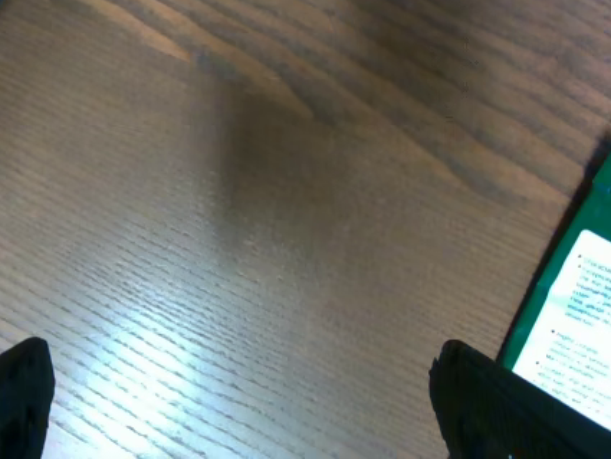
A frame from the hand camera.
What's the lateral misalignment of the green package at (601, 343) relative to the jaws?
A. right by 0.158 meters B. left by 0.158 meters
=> A.
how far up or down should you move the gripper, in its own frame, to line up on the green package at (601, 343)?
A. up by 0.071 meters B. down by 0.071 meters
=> B.
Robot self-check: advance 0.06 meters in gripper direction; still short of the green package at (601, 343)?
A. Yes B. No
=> A.
